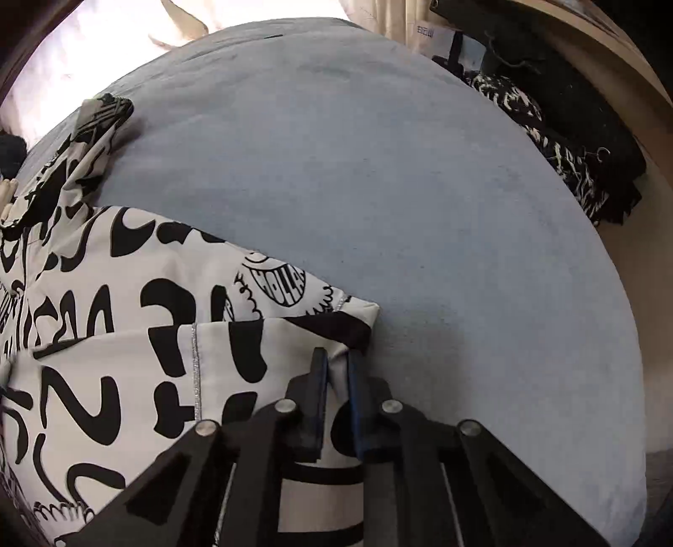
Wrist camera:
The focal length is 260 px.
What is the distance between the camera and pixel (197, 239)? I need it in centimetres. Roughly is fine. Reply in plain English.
Roughly 13 cm.
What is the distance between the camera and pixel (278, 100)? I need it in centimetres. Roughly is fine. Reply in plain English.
Roughly 20 cm.
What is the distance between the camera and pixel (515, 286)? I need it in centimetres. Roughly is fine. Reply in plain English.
Roughly 12 cm.
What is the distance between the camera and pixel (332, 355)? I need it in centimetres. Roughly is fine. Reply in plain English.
Roughly 10 cm.
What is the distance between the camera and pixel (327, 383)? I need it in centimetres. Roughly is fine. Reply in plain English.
Roughly 10 cm.
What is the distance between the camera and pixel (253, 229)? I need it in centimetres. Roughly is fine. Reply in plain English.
Roughly 13 cm.
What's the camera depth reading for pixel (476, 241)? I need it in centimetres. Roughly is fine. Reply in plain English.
Around 13 cm.
